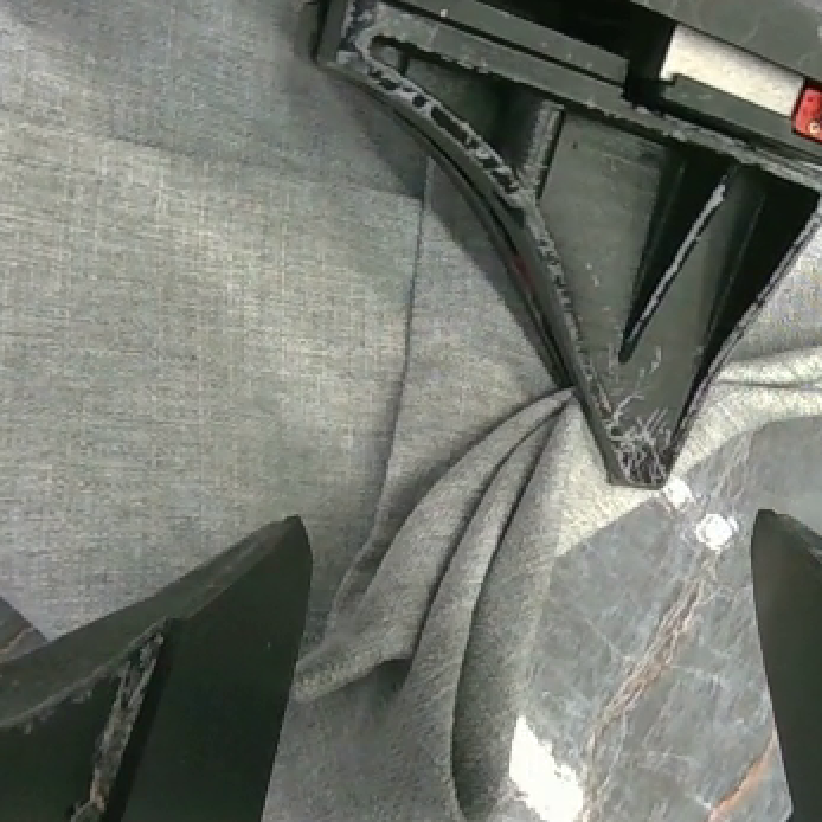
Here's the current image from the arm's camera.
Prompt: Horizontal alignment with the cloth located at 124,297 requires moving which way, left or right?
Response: Left.

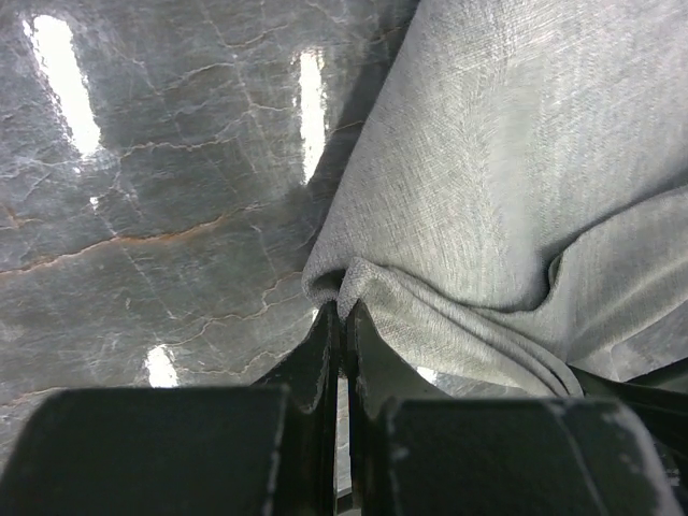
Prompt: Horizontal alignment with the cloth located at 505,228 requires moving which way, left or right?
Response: Right.

